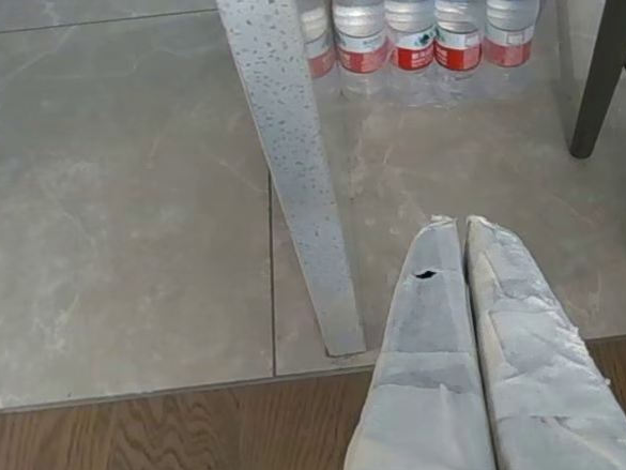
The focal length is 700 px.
What's the front-to-back distance from the spot at [262, 6] to the spot at [1, 165], relative to the camera, in inches? Answer: ~23.5 in
the depth at the spot at [242, 102], in inches? Answer: ~39.3 in
Give me the difference in range between the spot at [116, 346] and the spot at [303, 124], the first being farther. In inches, please. Answer: ~13.7 in
Estimate the camera's range to the spot at [241, 289]. In inches, please. Answer: ~32.5 in
Report the depth value at the spot at [363, 32]. In inches, please. Answer: ~34.0 in
